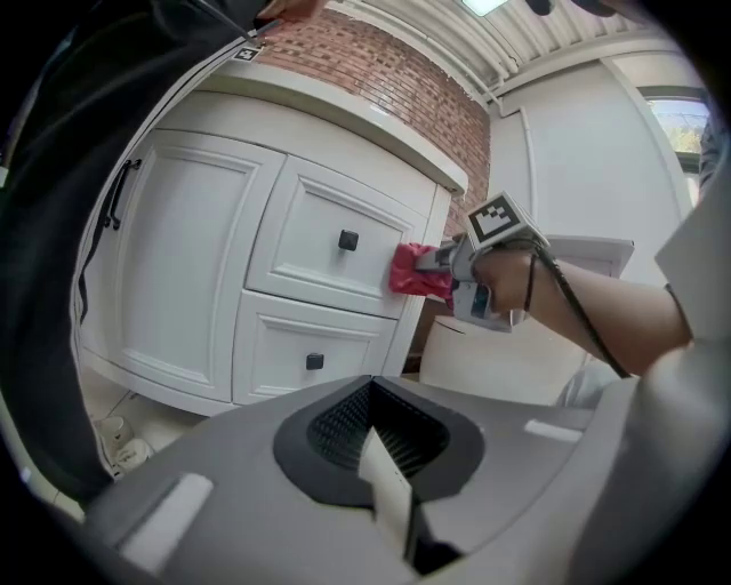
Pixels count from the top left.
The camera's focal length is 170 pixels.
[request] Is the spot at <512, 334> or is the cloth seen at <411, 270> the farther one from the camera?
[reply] the spot at <512, 334>
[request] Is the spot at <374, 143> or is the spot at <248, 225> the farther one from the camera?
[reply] the spot at <374, 143>
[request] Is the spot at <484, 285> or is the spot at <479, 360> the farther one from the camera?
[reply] the spot at <479, 360>
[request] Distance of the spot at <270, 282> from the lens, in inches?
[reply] about 9.8 inches
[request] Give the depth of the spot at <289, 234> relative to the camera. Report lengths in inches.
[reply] about 9.9 inches
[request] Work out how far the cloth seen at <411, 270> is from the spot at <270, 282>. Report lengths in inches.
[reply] about 9.5 inches
